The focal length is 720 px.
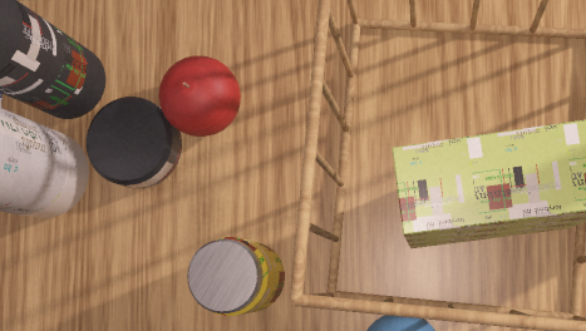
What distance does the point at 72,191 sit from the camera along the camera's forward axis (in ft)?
2.321

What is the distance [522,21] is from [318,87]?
275 millimetres

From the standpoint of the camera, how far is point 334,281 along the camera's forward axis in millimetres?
660

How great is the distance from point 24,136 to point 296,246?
0.277m

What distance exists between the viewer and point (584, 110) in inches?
25.39

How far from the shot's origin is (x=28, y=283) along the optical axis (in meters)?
0.725

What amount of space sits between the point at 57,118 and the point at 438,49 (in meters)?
0.385

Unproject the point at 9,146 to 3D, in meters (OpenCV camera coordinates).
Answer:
(-0.227, -0.015, 0.599)

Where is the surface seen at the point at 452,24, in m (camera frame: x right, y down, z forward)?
(0.150, -0.132, 0.678)

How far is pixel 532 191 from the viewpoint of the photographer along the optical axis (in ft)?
1.490

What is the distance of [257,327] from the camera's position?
676mm

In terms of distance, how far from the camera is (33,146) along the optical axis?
2.085 ft

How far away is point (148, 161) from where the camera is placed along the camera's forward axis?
0.685 m

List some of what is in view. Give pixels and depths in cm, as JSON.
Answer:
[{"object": "box", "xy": [508, 182], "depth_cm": 45.8}]
